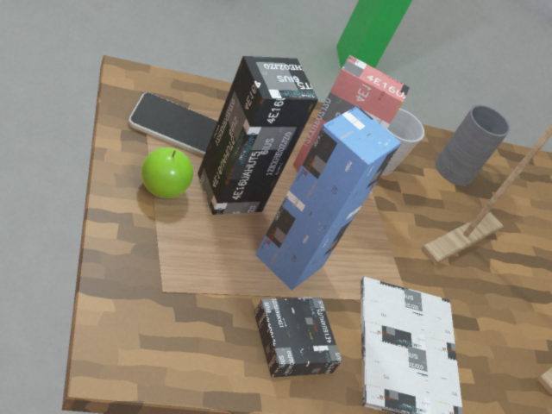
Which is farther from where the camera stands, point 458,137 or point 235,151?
point 458,137

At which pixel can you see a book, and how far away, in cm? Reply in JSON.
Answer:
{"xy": [407, 351], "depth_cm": 94.2}

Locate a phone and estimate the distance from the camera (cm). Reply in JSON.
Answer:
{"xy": [172, 123], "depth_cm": 106.5}

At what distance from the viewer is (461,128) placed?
3.803ft

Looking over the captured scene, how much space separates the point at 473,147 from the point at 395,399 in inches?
17.04

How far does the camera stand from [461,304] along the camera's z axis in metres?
1.04

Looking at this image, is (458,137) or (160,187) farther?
(458,137)

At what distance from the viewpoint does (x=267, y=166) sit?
95.0cm

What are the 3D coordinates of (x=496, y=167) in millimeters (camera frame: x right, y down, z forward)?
(360, -64, 1269)

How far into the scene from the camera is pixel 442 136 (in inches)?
50.21

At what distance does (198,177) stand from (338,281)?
22.9 cm

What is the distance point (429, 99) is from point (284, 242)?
2.14 metres

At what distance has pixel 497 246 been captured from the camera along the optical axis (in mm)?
1142

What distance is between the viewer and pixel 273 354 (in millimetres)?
860

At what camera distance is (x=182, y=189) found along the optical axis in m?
0.96

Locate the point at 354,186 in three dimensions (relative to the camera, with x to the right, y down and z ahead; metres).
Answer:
(0.083, -0.021, 0.818)

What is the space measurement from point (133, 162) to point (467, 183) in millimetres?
524

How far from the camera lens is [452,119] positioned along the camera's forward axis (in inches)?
114.16

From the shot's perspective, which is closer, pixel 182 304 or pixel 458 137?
pixel 182 304
